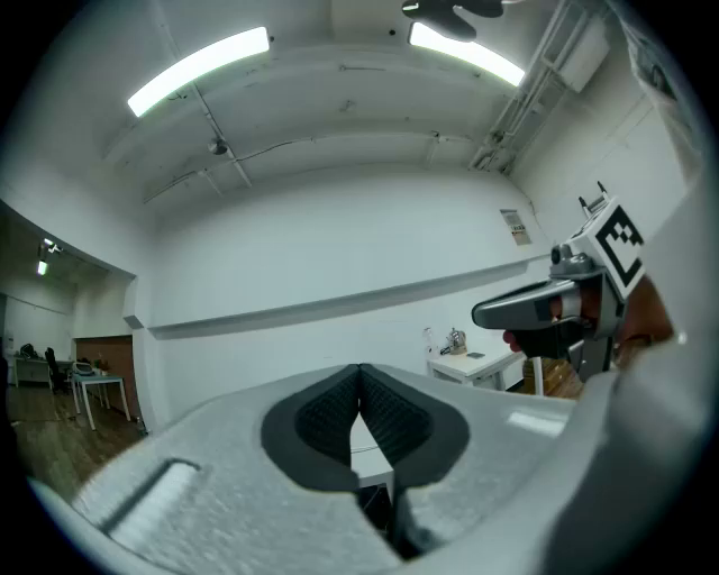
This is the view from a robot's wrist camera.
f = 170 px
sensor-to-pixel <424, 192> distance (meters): 1.73
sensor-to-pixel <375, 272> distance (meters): 1.50
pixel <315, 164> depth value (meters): 1.73
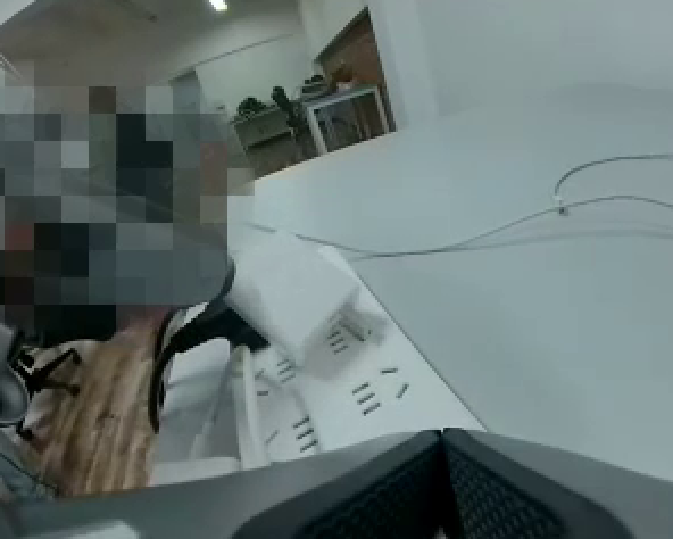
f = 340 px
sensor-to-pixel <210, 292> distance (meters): 0.16
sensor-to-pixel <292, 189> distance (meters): 0.58
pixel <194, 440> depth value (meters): 0.19
